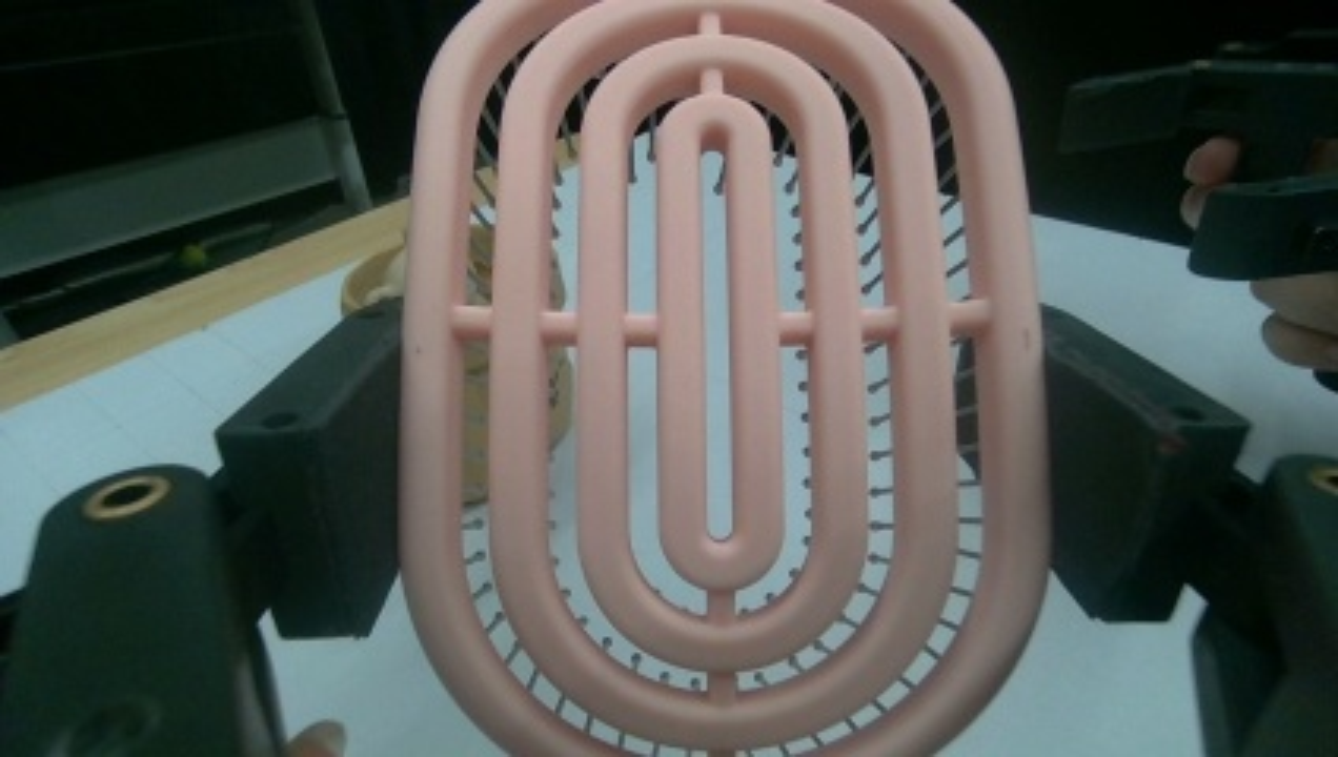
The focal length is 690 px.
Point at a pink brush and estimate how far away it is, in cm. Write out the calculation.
Position in the image: (522, 581)
Opposite edges: (405, 378), (1039, 378)
Span in pixels = 1039 − 405 = 634 px
Real span ≈ 7.4 cm
Depth = focal length × real span ÷ span in pixels = 690 × 7.4 ÷ 634 = 8.1 cm
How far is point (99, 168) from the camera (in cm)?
137.3
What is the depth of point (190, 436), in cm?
28.7
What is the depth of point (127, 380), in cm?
31.8
